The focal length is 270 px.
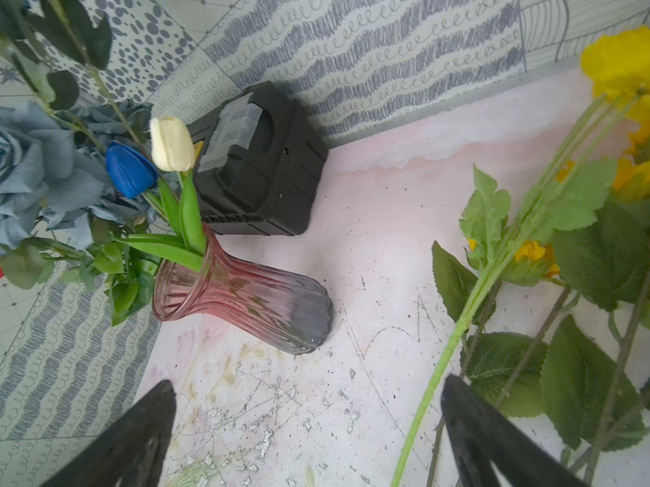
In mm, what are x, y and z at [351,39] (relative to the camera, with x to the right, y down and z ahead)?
(36, -269, 383)

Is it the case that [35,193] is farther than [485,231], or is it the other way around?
[485,231]

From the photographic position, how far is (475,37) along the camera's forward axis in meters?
0.356

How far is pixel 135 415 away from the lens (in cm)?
7.3

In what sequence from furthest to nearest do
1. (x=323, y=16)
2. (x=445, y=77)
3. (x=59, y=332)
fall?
(x=59, y=332), (x=445, y=77), (x=323, y=16)

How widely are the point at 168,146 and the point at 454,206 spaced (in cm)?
32.5

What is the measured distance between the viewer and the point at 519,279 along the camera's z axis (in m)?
0.254

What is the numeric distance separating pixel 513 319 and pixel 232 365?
427mm

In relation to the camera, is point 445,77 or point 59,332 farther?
point 59,332

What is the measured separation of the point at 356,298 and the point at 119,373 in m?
0.681

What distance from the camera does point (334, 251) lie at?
1.452 ft

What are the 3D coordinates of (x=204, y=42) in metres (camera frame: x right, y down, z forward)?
(-0.201, -0.311, 0.431)

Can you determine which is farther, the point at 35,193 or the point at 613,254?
the point at 613,254

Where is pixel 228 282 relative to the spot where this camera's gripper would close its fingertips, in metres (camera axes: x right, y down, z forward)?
(-0.092, -0.012, 0.175)

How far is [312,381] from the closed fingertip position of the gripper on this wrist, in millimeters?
312

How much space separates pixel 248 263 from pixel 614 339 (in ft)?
1.092

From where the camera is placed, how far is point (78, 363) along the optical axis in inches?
23.64

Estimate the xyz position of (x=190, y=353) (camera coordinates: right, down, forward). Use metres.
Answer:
(-0.292, 0.222, 0.574)

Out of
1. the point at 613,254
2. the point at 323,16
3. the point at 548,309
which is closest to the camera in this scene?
the point at 613,254

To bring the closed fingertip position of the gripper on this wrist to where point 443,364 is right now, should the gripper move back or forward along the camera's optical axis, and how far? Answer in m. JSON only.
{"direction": "forward", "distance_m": 0.150}

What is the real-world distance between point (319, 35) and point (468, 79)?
8.73 inches

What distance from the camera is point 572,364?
0.746ft

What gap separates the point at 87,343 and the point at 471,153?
0.867 meters

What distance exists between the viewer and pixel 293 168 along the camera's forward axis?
452 mm

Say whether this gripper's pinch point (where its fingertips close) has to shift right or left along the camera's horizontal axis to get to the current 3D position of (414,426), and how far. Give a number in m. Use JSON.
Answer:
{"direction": "right", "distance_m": 0.085}

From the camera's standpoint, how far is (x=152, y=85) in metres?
0.542

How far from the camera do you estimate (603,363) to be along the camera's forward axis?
231mm
